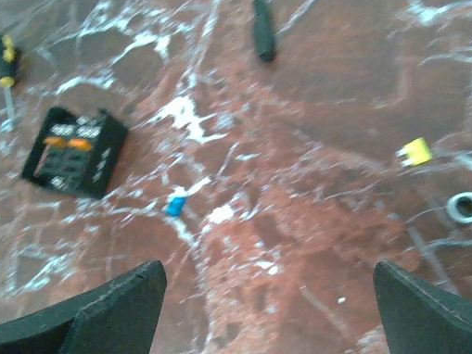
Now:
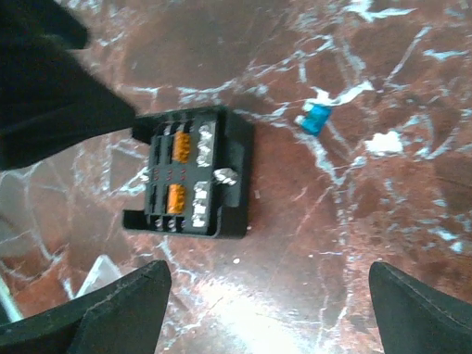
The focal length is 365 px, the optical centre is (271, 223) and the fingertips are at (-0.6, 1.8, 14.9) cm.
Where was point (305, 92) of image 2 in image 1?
[167, 190]
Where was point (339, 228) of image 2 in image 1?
[199, 276]
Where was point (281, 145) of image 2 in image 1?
[154, 227]
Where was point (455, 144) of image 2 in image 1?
[261, 207]
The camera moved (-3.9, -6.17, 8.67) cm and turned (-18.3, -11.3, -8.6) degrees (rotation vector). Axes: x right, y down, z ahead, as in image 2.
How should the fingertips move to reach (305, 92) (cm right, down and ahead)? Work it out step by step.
Match in image 1: (167, 190)
Lens distortion: small
Corrected for the turn = (167, 190) rotated by (18.3, 11.3, 8.6) degrees = (252, 57)
Disparity in x = 252 - 305 = -53 px
Pixels from centre = 252 - 271 = -19 px
Depth = (focal length * move right - pixels from centre * move ahead) / disparity = (365 * (-3.9) - (-19) * 8.67) / (-53) = (-1423.5 - (-164.73)) / (-53) = -1258.77 / (-53) = 23.8 cm
Right of the camera = (x - centre x) * depth / focal length = (305 - 271) * 23.8 / 365 = 2.2 cm
Down from the camera = (y - centre y) * depth / focal length = (92 - 223) * 23.8 / 365 = -8.5 cm
From the fingertips = (right, down, depth) - fingertips = (2.2, -8.5, 23.8) - (-0.6, 1.8, 14.9) = (2.8, -10.3, 8.9) cm
If I closed now, would that point be between the fingertips? no
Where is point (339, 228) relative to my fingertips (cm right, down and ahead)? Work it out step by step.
Match in image 1: (199, 276)
Lens distortion: small
Corrected for the turn = (199, 276) rotated by (18.3, 11.3, 8.6) degrees = (274, 153)
Disparity in y = 153 - 228 = -75 px
Pixels from centre = 153 - 223 = -70 px
Depth = (focal length * move down - pixels from centre * move ahead) / disparity = (365 * (-6.17) - (-70) * 8.67) / (-75) = (-2252.05 - (-606.9)) / (-75) = -1645.15 / (-75) = 21.9 cm
Right of the camera = (x - centre x) * depth / focal length = (339 - 271) * 21.9 / 365 = 4.1 cm
Down from the camera = (y - centre y) * depth / focal length = (228 - 223) * 21.9 / 365 = 0.3 cm
From the fingertips = (right, down, depth) - fingertips = (4.1, 0.3, 21.9) - (-0.6, 1.8, 14.9) = (4.7, -1.5, 7.0) cm
If I closed now, would that point be between the fingertips? no
